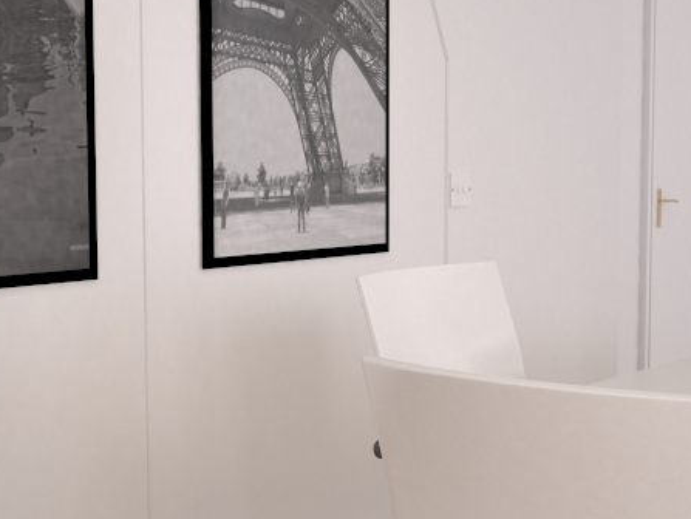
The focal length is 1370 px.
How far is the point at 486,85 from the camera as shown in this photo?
444 cm

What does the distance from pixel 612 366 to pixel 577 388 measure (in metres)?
3.93

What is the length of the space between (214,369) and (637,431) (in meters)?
2.23

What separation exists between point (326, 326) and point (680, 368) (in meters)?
1.25

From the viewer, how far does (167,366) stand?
3361mm

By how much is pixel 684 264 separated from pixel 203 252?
10.3ft

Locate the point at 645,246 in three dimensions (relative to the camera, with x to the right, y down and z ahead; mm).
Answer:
(1220, -52, 5699)

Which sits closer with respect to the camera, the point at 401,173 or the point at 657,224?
the point at 401,173

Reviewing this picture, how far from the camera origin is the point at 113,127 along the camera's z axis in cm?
319

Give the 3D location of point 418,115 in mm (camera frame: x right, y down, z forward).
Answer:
(216, -434, 4152)

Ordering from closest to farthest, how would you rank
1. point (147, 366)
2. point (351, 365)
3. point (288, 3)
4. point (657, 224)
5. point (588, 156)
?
point (147, 366)
point (288, 3)
point (351, 365)
point (588, 156)
point (657, 224)

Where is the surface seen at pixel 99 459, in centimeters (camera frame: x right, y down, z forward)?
(-58, 47, 319)

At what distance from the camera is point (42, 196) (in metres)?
3.01

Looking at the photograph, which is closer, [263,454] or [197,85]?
[197,85]

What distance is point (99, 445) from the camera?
126 inches

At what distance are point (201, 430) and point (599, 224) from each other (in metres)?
2.14

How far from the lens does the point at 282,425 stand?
3.72 meters

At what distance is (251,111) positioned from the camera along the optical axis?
11.6ft

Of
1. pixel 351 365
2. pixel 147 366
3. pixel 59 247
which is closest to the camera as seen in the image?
pixel 59 247

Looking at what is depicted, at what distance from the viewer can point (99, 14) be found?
3138mm

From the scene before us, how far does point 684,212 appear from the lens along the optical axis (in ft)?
19.6

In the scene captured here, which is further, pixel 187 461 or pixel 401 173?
pixel 401 173

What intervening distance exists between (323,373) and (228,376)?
40 cm
